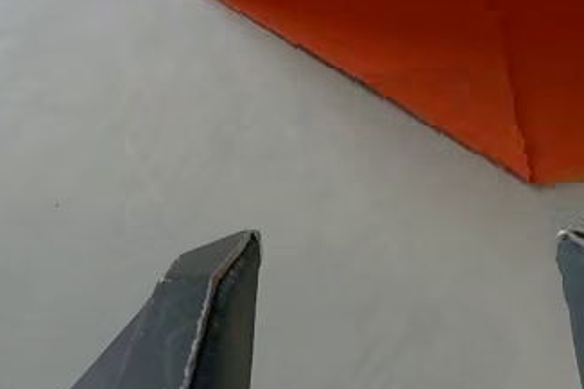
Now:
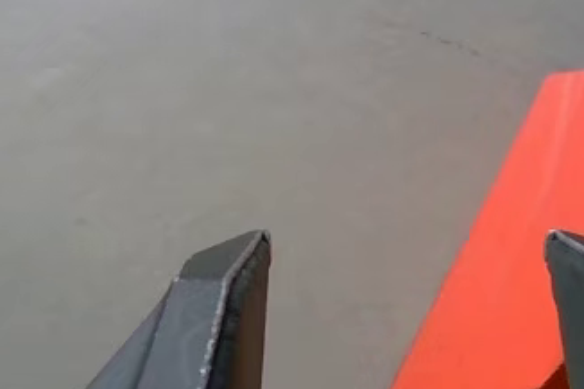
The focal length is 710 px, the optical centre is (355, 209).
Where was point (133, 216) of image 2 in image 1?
[110, 187]
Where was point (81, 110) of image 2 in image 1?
[31, 86]
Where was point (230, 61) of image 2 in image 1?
out of view
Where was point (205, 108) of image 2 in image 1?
[157, 50]
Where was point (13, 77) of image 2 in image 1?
out of view
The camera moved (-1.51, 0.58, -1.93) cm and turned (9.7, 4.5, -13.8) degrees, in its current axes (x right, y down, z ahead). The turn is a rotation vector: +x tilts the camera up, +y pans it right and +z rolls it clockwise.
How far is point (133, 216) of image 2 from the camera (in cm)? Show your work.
Match in image 1: (110, 187)
Lens distortion: small
With the camera's turn undone = (110, 187) rotated by (-9.7, -4.5, 13.8) degrees = (44, 241)
Shift in x = 44 - 133 = -89 px
Pixels from centre = 44 - 355 = -311 px
Depth = (focal length * move right - pixels from centre * move ahead) / shift = (710 * (-1.51) - (-311) * (-1.93)) / (-89) = (-1072.1 - 600.23) / (-89) = -1672.33 / (-89) = 18.8 cm
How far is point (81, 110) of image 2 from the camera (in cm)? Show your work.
Match in image 1: (31, 86)
Lens distortion: small
With the camera's turn undone = (31, 86) rotated by (-9.7, -4.5, 13.8) degrees = (-4, 123)
Shift in x = -4 - 81 = -85 px
Pixels from centre = -4 - 355 = -359 px
Depth = (focal length * move right - pixels from centre * move ahead) / shift = (710 * (-1.51) - (-359) * (-1.93)) / (-85) = (-1072.1 - 692.87) / (-85) = -1764.97 / (-85) = 20.8 cm
